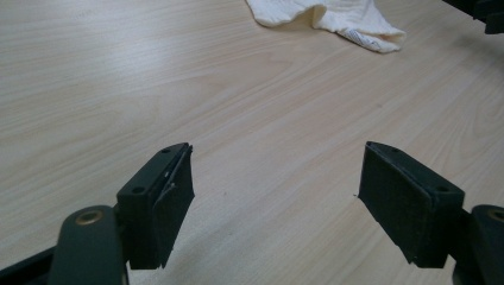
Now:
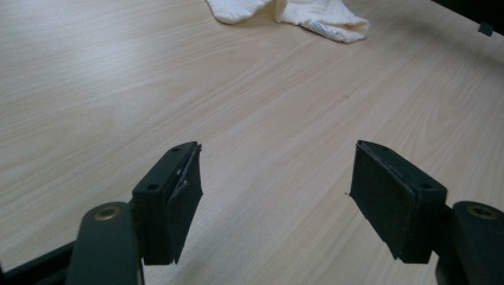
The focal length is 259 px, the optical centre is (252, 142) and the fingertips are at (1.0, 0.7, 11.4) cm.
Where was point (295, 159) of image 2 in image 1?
[327, 161]
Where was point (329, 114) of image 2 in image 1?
[362, 121]
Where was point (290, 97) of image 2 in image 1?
[324, 102]
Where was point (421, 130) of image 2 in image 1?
[455, 144]
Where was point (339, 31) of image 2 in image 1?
[375, 41]
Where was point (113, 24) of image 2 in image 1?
[161, 20]
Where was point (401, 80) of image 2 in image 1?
[436, 93]
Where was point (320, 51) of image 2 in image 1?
[355, 59]
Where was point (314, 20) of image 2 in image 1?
[351, 29]
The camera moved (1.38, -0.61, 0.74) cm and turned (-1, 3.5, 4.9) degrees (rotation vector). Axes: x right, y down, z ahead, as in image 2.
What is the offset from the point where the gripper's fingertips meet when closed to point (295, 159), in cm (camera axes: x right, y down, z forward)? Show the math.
In image 1: (327, 161)
Lens distortion: small
Without the rotation = (327, 161) rotated by (1, -3.5, -4.9) degrees = (311, 151)
Disparity in x = 311 - 295 = 16 px
Pixels from centre = 311 - 252 = 59 px
Depth = (focal length * move right - pixels from centre * move ahead) / disparity = (259 * 1.38 - 59 * 0.74) / 16 = (357.42 - 43.66) / 16 = 313.76 / 16 = 19.6 cm
Right of the camera = (x - centre x) * depth / focal length = (295 - 252) * 19.6 / 259 = 3.3 cm
Down from the camera = (y - centre y) * depth / focal length = (159 - 142) * 19.6 / 259 = 1.3 cm
From the fingertips = (right, down, depth) - fingertips = (3.3, 1.3, 19.6) - (1.0, 0.7, 11.4) = (2.3, 0.6, 8.2) cm
Between the fingers? no
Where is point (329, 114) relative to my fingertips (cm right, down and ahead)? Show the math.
In image 1: (362, 121)
Lens distortion: small
Without the rotation = (362, 121) rotated by (1, -3.5, -4.9) degrees = (342, 109)
Disparity in x = 342 - 329 = 13 px
Pixels from centre = 342 - 252 = 90 px
Depth = (focal length * move right - pixels from centre * move ahead) / disparity = (259 * 1.38 - 90 * 0.74) / 13 = (357.42 - 66.6) / 13 = 290.82 / 13 = 22.4 cm
Right of the camera = (x - centre x) * depth / focal length = (329 - 252) * 22.4 / 259 = 6.7 cm
Down from the camera = (y - centre y) * depth / focal length = (114 - 142) * 22.4 / 259 = -2.4 cm
From the fingertips = (right, down, depth) - fingertips = (6.7, -2.4, 22.4) - (1.0, 0.7, 11.4) = (5.7, -3.1, 11.0) cm
Between the fingers? no
